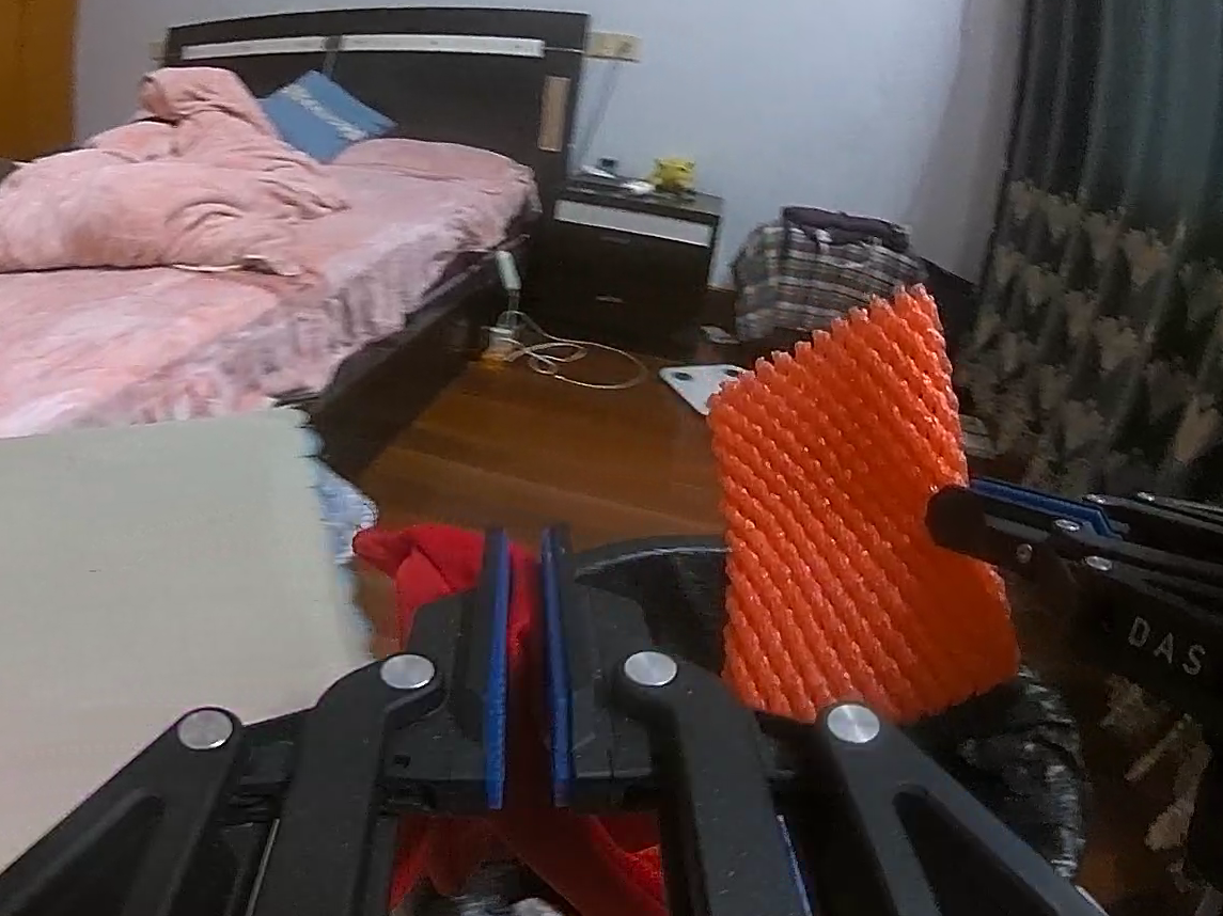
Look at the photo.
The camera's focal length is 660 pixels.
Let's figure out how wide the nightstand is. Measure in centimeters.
about 53 centimeters
